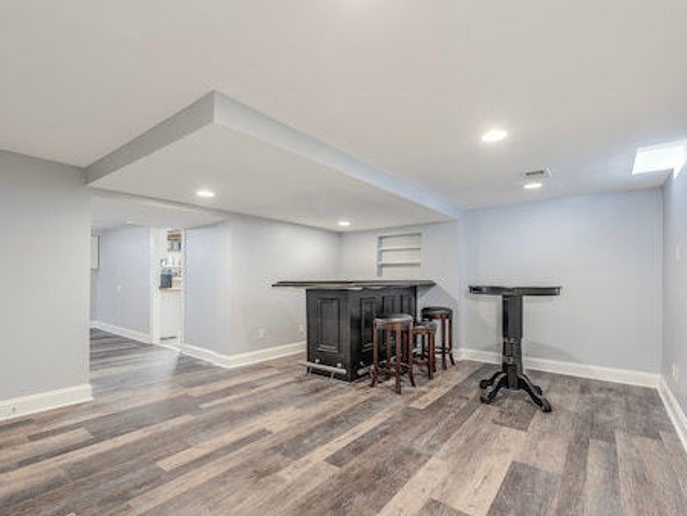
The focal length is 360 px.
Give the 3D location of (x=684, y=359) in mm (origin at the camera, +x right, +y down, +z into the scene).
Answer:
(2550, 778, 2972)

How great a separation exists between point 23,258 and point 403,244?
499cm

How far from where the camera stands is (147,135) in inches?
98.1

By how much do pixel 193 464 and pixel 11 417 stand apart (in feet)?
6.03

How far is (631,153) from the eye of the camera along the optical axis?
3.17 meters

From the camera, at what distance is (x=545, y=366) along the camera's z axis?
15.8 ft

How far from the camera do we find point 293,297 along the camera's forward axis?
5613 mm

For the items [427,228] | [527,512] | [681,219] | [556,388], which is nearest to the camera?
[527,512]

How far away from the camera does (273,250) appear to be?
5.33m

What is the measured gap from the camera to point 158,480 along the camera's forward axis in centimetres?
197

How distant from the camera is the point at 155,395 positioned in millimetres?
3369

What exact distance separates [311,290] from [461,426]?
232 cm

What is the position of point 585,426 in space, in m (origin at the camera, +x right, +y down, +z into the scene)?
(1.91, 1.36, 3.05)

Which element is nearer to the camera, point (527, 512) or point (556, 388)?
point (527, 512)

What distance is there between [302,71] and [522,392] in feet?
12.2

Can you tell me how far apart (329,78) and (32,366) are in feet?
10.9

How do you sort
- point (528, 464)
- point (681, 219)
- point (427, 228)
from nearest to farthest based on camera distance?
1. point (528, 464)
2. point (681, 219)
3. point (427, 228)

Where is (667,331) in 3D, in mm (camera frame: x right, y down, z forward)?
(3116, 731, 3817)

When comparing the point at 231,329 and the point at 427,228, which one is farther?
the point at 427,228

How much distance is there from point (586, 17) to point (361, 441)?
264 centimetres

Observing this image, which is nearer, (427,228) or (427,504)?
(427,504)

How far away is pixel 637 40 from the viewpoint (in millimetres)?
1726

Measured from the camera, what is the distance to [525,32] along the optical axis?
1.63 meters
